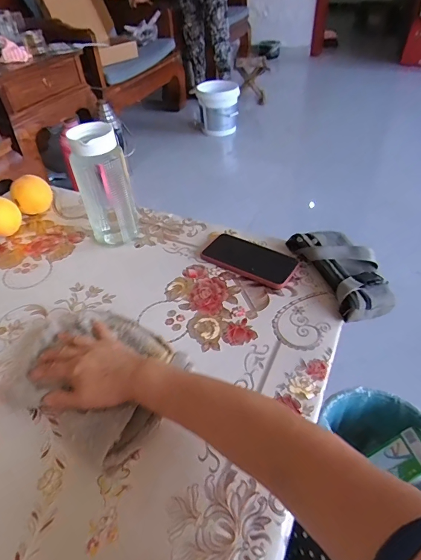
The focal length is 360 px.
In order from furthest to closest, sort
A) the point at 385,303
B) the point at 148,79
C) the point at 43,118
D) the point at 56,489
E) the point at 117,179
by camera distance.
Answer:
the point at 148,79
the point at 43,118
the point at 117,179
the point at 385,303
the point at 56,489

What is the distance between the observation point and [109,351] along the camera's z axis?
0.467m

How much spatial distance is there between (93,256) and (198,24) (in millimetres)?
2372

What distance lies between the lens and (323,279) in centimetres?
60.2

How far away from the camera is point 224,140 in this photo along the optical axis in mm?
2370

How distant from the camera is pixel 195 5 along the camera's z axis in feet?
7.550

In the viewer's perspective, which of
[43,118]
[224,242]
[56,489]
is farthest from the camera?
[43,118]

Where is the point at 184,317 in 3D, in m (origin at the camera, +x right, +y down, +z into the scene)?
(-0.039, 0.058, 0.559)

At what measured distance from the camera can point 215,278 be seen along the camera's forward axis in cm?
62.5

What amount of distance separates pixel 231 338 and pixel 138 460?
7.93 inches

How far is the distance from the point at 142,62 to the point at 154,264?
76.81 inches

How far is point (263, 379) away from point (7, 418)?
1.060 feet

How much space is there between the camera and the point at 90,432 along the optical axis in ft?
1.349

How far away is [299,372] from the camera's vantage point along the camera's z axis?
1.587ft

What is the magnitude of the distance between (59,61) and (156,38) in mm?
868

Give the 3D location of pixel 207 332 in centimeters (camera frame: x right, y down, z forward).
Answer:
(-0.5, 7.7, 53.7)

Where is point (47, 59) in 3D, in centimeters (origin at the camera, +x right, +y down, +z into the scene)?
(-68.8, -93.2, 153.9)

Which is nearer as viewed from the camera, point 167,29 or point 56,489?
point 56,489

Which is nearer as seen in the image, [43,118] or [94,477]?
[94,477]

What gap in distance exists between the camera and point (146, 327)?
550mm

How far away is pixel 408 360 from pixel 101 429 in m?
1.773

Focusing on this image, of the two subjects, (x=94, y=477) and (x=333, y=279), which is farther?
(x=333, y=279)

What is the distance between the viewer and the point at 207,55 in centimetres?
254.8
